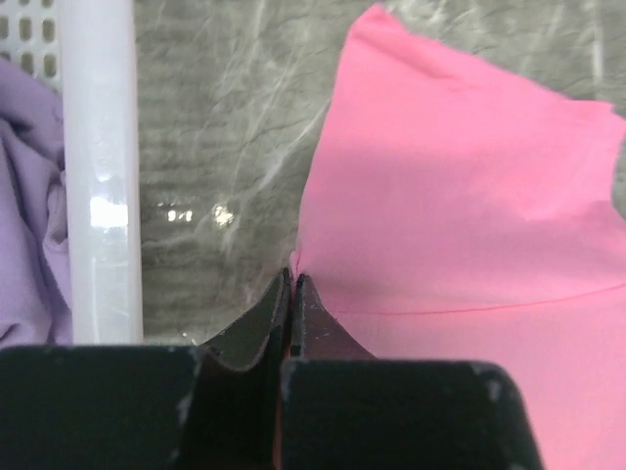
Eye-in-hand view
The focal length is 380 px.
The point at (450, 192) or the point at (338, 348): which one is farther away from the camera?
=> The point at (450, 192)
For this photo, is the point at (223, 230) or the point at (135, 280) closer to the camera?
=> The point at (135, 280)
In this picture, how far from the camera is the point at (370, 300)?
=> Approx. 20.9 centimeters
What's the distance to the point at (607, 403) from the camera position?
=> Approx. 23.6 centimeters
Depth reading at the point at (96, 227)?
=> Approx. 9.5 centimeters
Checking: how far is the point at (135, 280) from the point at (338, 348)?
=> Approx. 5.6 centimeters
